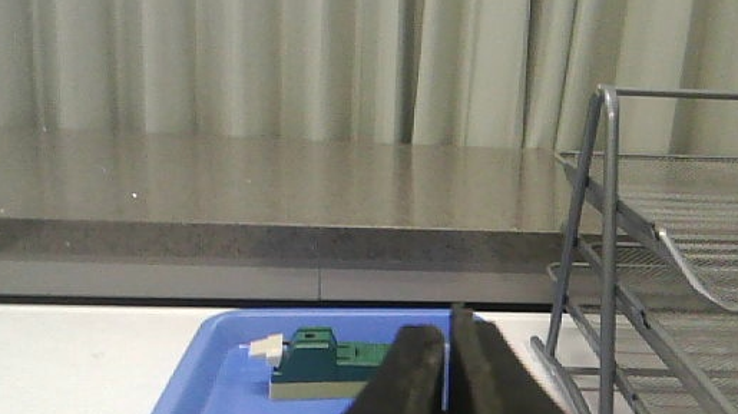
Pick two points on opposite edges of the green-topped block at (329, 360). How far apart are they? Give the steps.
Physical size ≈ 5.7 cm
Edge pixels: (329, 327), (329, 397)
Apparent size = 397 − 327 = 70 px
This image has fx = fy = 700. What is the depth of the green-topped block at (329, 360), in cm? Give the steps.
Distance from the camera = focal length × physical size ÷ apparent size = 700 × 5.7 ÷ 70 = 57.0 cm
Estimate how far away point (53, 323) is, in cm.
69.4
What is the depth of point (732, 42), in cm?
132.6
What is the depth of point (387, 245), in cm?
75.1
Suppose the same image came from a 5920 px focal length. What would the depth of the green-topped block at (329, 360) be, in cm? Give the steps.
Distance from the camera = focal length × physical size ÷ apparent size = 5920 × 5.7 ÷ 70 = 482.1 cm
